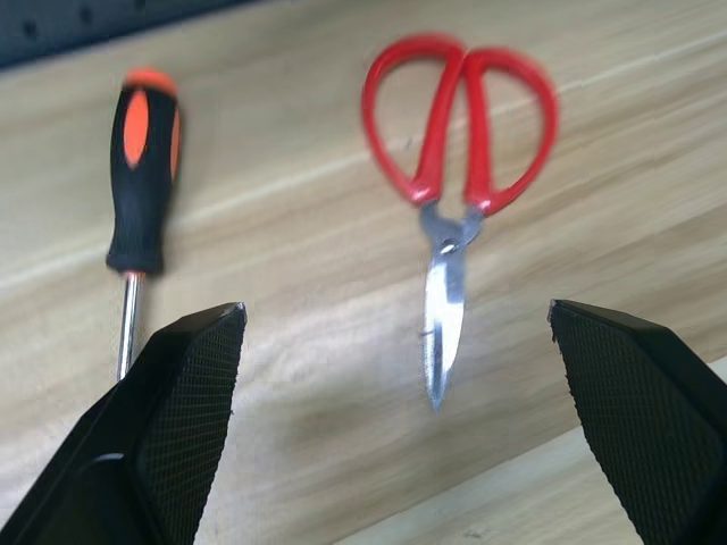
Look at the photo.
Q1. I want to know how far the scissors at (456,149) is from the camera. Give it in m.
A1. 0.203 m

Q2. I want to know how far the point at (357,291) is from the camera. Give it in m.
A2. 0.185 m

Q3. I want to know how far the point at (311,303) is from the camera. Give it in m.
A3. 0.183 m

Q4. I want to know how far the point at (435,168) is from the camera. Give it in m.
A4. 0.193 m

